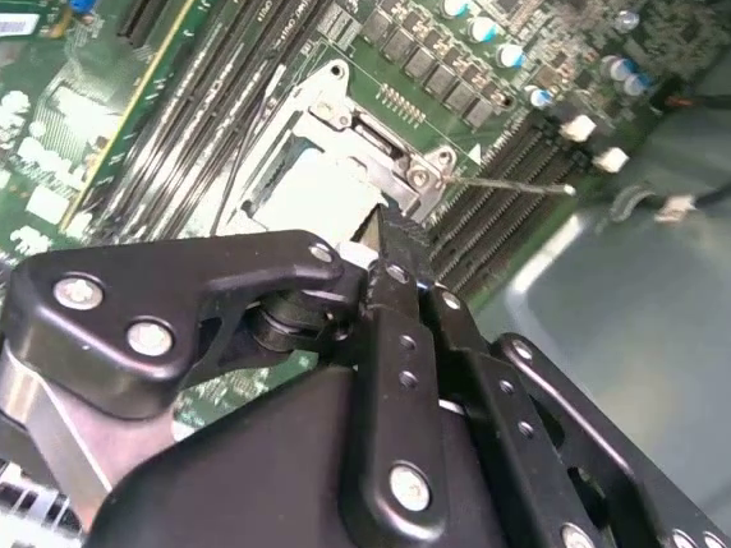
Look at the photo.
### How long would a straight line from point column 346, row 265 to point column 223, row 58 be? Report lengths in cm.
About 11.2 cm.

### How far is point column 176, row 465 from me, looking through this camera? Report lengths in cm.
About 6.1 cm.

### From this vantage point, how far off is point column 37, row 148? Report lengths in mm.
About 201 mm.

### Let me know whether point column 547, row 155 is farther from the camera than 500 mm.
No.

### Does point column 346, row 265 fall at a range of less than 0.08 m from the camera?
No.

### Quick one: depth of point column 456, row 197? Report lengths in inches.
About 8.8 in.

